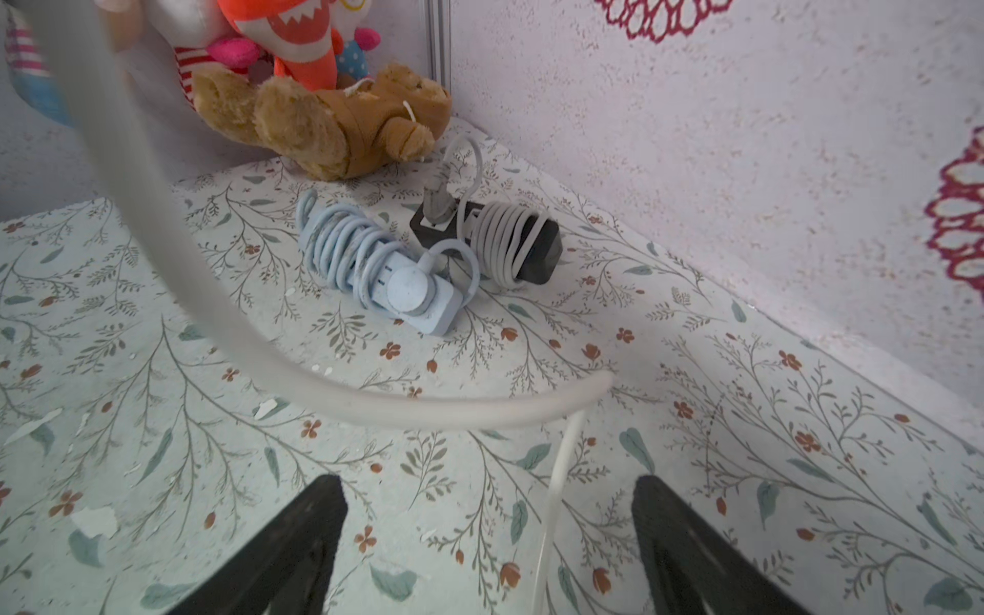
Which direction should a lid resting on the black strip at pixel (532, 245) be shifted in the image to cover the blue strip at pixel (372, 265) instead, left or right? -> Left
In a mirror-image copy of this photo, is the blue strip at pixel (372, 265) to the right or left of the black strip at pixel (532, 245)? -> Right
